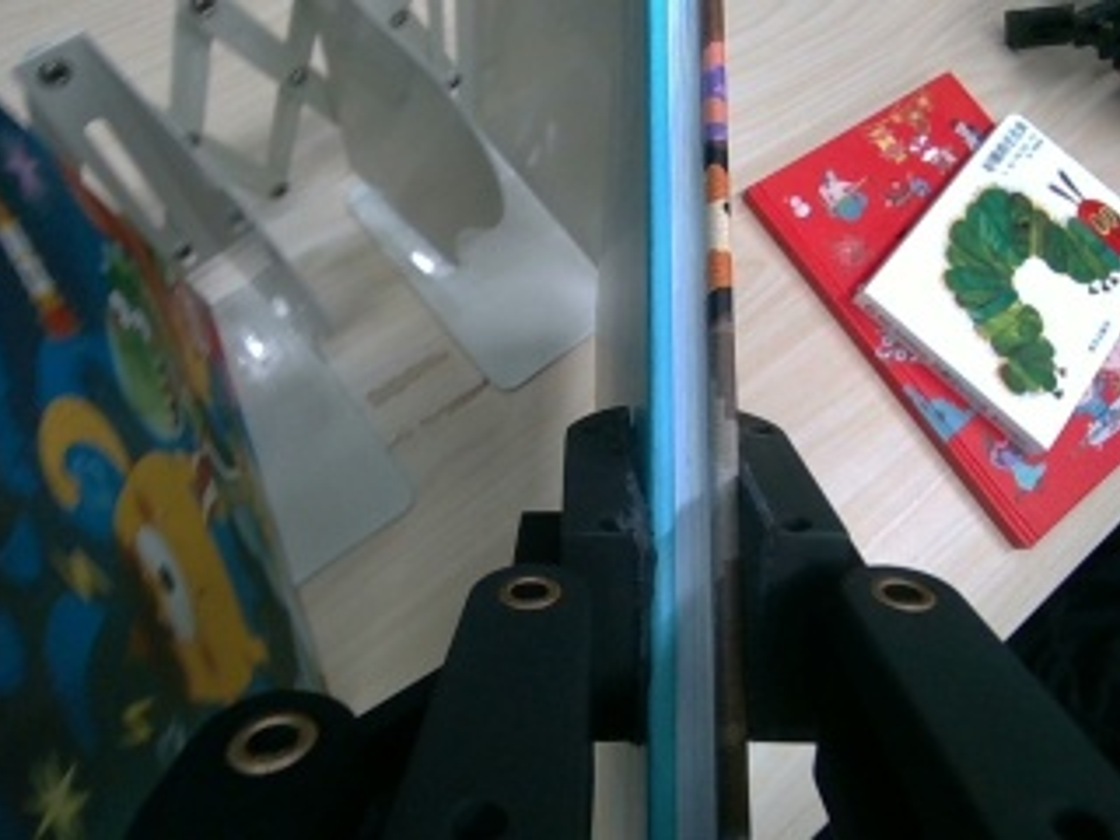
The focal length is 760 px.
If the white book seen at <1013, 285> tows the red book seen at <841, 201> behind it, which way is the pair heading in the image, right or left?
Right
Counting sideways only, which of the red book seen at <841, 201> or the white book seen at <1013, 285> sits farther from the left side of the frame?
The white book
